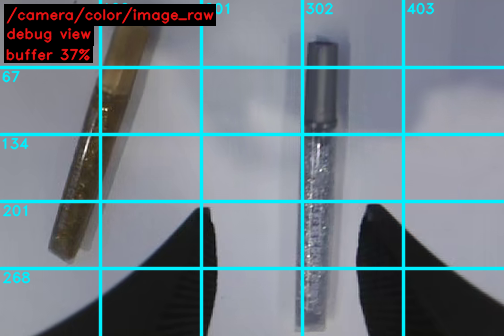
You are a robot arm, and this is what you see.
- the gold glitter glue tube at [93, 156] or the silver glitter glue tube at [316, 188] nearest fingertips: silver glitter glue tube
